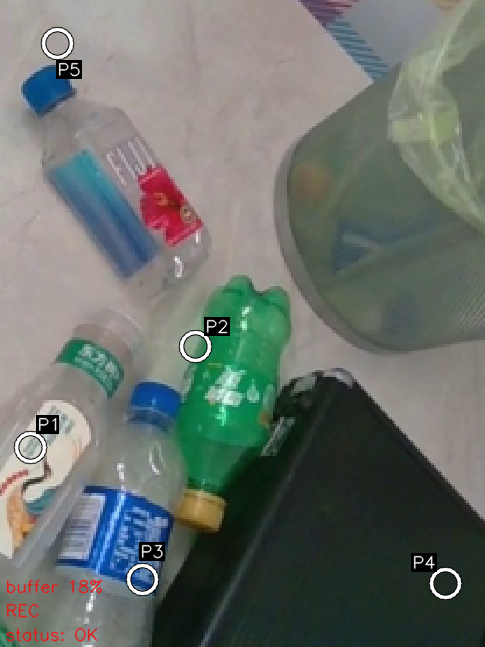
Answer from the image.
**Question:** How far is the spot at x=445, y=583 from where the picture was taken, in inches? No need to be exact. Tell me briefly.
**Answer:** It's about 20 inches away.

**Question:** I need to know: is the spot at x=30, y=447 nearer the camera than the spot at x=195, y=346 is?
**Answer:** yes

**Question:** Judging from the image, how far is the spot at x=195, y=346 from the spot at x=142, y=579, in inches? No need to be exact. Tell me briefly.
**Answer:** It comes to 7 inches.

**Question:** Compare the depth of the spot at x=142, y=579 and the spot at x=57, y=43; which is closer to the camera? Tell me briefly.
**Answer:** The spot at x=142, y=579 is closer to the camera.

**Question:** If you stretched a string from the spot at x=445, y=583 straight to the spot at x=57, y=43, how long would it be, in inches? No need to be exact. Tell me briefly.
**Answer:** Just about 18 inches.

